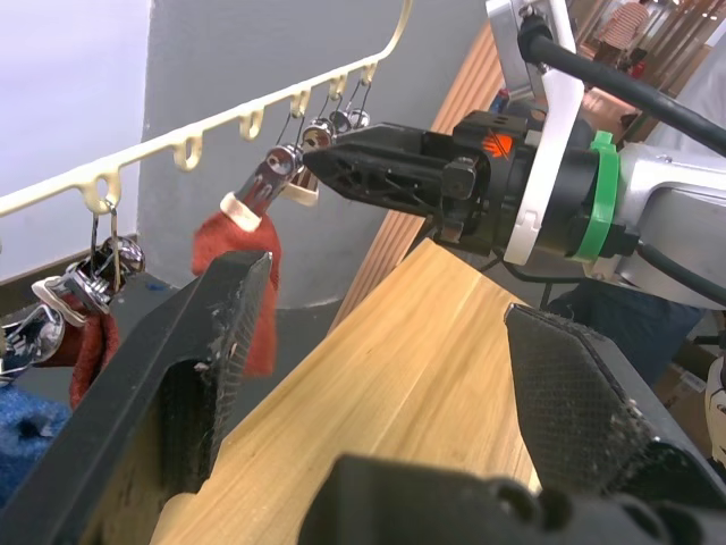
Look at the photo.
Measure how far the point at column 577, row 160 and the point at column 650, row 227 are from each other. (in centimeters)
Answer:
About 3.9cm.
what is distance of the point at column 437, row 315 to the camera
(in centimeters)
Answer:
About 51.1cm.
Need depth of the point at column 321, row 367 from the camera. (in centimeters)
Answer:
About 43.1cm.
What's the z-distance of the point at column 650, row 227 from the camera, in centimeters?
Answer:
About 17.4cm.
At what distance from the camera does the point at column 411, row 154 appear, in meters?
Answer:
About 0.185m.
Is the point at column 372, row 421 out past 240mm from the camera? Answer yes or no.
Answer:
Yes.
